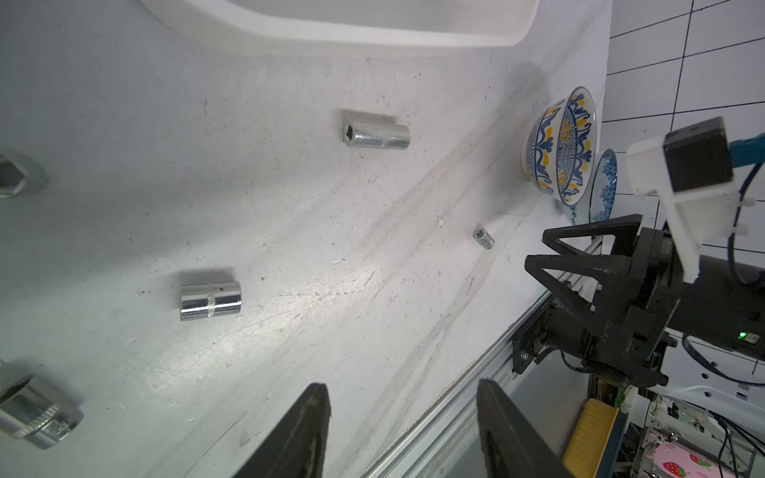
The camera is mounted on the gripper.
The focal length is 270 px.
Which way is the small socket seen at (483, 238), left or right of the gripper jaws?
right
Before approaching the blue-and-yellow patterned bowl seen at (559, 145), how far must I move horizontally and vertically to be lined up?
right: 17.3 cm; up: 4.3 cm
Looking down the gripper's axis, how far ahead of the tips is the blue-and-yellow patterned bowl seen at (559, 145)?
22.7 cm
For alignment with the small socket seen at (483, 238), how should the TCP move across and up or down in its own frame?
right: 10.3 cm; down: 4.9 cm
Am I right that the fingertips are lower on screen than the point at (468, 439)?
no
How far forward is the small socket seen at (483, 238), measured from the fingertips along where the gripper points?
20.8 cm
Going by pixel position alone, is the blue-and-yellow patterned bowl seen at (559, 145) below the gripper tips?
no
